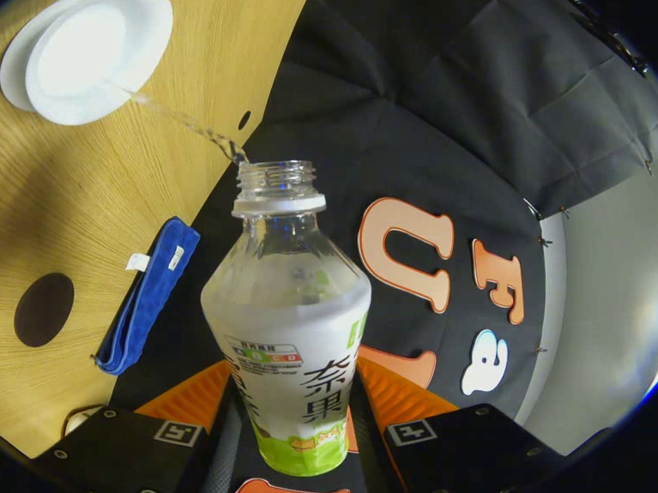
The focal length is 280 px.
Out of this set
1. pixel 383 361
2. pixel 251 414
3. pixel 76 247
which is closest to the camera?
pixel 251 414

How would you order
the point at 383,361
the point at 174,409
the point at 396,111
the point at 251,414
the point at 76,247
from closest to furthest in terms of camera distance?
the point at 174,409
the point at 251,414
the point at 76,247
the point at 383,361
the point at 396,111

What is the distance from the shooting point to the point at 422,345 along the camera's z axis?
642mm

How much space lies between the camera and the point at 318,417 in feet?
0.319

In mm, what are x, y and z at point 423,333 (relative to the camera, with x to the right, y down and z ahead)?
(248, 252, 651)

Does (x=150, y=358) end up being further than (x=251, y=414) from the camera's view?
Yes

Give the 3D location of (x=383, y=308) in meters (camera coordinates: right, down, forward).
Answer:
(0.131, 0.166, 0.633)

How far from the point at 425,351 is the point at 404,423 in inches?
25.97

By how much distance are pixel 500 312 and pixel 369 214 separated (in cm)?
62.0

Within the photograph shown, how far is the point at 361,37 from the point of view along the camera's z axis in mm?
547

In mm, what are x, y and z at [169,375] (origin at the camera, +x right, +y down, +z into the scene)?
(-313, 307, 437)

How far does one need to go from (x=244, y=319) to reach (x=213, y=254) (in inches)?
20.36

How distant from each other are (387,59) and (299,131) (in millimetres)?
381

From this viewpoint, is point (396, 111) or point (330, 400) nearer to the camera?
point (330, 400)

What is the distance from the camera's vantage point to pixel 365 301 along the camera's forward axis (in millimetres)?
88

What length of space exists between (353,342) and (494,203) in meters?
1.073

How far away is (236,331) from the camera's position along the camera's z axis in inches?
2.96

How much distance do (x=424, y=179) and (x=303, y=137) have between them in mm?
398

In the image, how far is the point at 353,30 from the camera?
0.517m

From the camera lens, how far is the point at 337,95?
2.455 ft

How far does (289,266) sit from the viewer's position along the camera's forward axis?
0.084 m

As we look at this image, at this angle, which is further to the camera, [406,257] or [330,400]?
[406,257]

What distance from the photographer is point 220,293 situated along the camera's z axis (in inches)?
3.19
